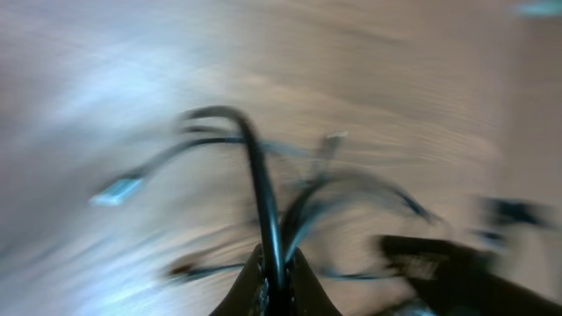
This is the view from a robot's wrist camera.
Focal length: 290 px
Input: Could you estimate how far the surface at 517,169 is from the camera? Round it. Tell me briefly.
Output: The estimated depth of the surface at 517,169 from the camera is 82 cm.
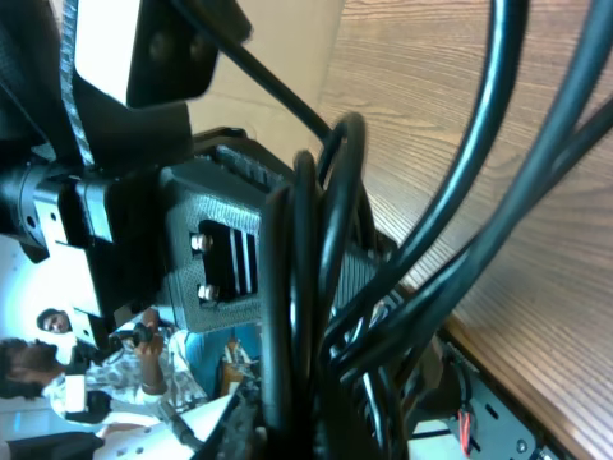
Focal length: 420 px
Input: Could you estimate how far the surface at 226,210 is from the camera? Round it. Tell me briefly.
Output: The estimated depth of the surface at 226,210 from the camera is 13 cm.
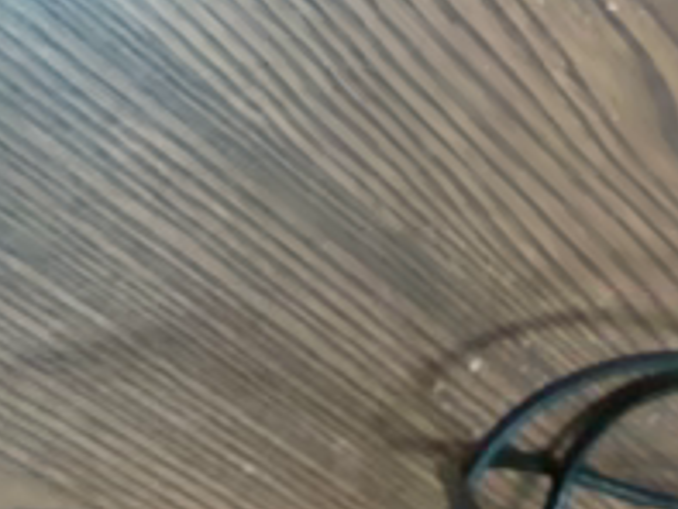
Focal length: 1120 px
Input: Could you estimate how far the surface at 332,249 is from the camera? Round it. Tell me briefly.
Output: The estimated depth of the surface at 332,249 from the camera is 25 cm.
